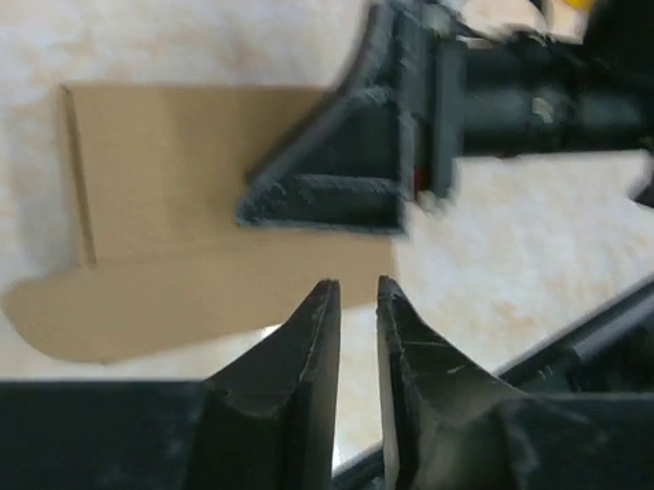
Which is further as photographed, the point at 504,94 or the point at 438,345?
the point at 504,94

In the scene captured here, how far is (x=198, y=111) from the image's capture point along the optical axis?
0.943 feet

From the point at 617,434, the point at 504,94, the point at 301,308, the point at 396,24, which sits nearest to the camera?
the point at 617,434

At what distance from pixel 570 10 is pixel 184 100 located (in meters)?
0.439

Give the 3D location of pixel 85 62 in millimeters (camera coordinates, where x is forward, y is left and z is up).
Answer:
(314, 141, 107)

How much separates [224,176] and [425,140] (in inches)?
4.58

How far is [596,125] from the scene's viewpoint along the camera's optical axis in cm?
23.0

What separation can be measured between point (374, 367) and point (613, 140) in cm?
21.8

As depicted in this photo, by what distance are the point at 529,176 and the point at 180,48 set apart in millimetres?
312

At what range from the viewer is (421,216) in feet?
1.352

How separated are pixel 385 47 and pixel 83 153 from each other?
153mm

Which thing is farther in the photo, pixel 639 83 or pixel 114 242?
pixel 114 242

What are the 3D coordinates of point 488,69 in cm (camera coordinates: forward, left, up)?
(22.5, -7.0, 7.6)

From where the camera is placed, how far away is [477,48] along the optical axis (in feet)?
0.746

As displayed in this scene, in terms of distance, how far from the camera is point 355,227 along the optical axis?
0.239m

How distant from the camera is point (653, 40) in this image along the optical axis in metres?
0.190

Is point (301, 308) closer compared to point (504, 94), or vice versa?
point (301, 308)

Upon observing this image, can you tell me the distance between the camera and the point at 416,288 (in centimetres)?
40.3

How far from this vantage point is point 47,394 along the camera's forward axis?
35 millimetres

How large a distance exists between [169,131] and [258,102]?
0.055 meters

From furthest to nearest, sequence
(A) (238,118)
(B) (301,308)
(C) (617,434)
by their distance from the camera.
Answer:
(A) (238,118), (B) (301,308), (C) (617,434)

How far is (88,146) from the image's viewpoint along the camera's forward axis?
260 millimetres

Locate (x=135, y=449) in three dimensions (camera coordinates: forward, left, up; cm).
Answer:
(3.3, 1.1, -1.2)
